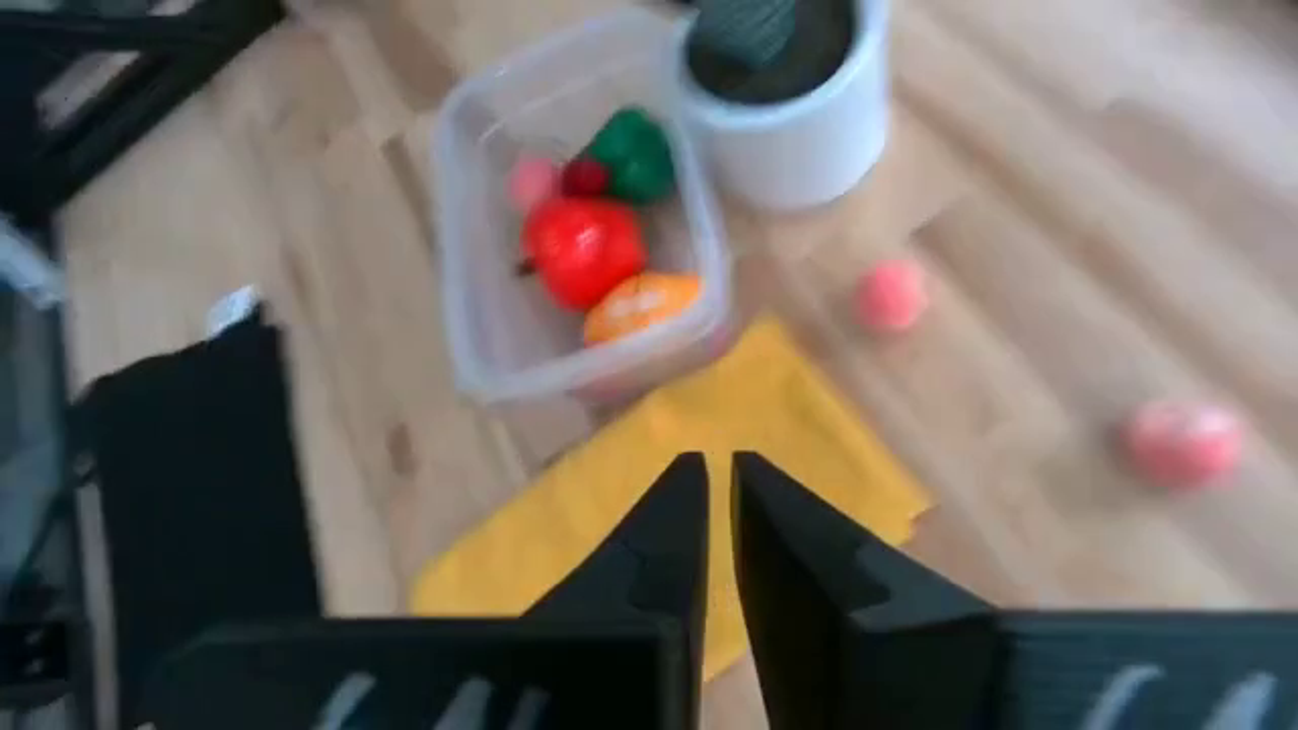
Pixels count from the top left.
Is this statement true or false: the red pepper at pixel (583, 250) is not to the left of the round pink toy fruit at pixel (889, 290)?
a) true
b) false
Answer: b
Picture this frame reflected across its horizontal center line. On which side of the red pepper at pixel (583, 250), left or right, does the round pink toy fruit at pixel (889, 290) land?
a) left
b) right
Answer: b
